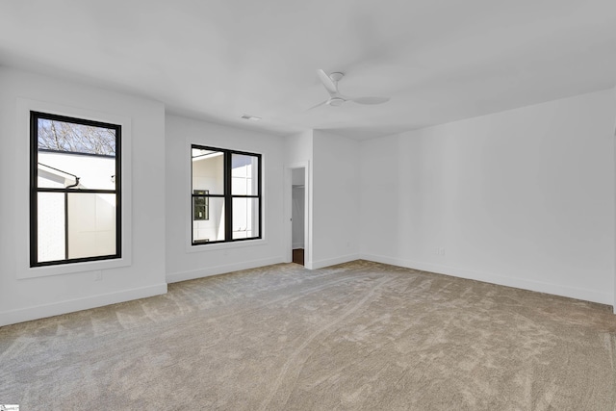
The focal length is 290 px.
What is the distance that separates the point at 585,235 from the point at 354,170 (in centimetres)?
391

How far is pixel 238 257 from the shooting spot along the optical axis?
5613mm

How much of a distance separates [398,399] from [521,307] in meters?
2.62

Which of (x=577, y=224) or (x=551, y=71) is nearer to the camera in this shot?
(x=551, y=71)

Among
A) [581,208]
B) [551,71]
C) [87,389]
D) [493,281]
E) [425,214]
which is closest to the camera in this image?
[87,389]

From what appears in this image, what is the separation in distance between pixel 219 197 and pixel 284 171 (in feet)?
4.93

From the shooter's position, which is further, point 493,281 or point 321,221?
point 321,221

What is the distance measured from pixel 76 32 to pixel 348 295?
4.07 meters

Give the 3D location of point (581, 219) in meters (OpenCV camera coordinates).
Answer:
(3.64, 0.19, 3.91)

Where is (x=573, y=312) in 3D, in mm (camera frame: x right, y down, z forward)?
(3116, 1255, 3459)

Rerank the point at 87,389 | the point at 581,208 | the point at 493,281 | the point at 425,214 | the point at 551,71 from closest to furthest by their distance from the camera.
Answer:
the point at 87,389 < the point at 551,71 < the point at 581,208 < the point at 493,281 < the point at 425,214

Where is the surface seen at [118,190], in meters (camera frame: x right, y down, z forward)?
(-2.49, -0.20, 3.88)

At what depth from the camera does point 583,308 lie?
3580 millimetres

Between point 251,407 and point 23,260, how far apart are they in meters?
3.13

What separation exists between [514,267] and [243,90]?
4.69m

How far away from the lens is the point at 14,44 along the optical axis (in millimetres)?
2678

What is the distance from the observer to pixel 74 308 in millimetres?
3523

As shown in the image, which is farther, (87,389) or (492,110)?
(492,110)

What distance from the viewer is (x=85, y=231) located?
3721 mm

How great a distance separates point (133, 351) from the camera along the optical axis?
103 inches

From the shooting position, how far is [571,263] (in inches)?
157

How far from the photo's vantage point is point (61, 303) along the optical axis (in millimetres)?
3445

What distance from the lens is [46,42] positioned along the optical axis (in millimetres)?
2641
